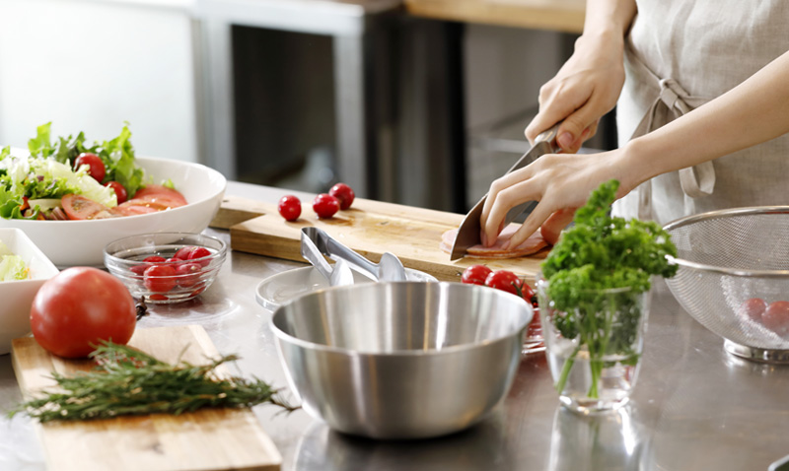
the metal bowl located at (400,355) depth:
101.0 centimetres
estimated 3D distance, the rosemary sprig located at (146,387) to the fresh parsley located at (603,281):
35.7 centimetres
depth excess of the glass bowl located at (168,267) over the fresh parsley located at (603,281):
31.7 centimetres
